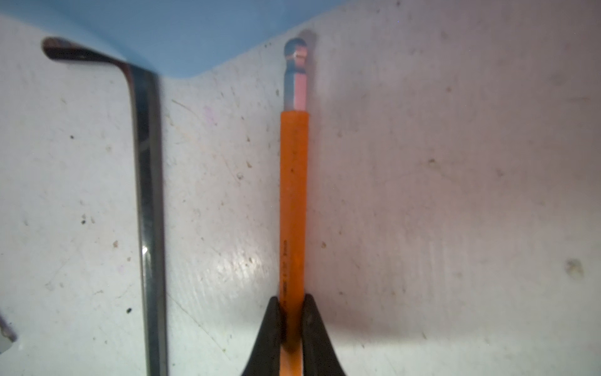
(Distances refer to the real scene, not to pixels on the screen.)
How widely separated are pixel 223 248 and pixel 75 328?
0.354 feet

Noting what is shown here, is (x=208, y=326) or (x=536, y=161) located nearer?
(x=536, y=161)

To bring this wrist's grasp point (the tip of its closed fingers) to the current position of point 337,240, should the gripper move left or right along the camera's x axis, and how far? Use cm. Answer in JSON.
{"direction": "right", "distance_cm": 2.2}

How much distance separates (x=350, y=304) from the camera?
0.307 ft

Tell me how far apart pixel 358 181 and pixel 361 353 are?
7.7 cm

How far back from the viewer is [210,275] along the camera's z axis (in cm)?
10.1

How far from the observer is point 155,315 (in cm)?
10.6

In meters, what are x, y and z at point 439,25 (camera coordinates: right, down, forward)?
(0.050, -0.050, 0.069)

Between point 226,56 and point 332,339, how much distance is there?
12.3 centimetres

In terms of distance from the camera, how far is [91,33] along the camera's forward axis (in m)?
0.08

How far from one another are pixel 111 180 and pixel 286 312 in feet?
0.32

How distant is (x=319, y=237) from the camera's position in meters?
0.09

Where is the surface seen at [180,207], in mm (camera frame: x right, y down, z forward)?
(-49, 8, 95)

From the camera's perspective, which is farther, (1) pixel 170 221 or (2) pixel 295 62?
(1) pixel 170 221

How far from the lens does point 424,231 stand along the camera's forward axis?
0.272 feet

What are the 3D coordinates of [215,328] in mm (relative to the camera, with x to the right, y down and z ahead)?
(-37, 67, 106)

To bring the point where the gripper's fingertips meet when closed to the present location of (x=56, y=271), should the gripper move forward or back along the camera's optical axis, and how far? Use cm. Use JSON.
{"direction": "forward", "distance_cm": 1.9}

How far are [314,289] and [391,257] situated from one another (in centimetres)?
3.6

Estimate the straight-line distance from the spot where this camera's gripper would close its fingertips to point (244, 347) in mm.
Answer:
35

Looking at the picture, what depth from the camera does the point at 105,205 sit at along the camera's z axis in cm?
10.1

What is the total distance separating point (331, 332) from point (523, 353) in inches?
3.06

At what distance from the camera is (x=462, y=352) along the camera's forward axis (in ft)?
0.29

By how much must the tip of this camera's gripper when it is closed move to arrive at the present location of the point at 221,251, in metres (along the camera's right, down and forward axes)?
(-0.030, -0.023, 0.003)

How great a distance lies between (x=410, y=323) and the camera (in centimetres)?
9.1

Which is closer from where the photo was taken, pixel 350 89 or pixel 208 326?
pixel 350 89
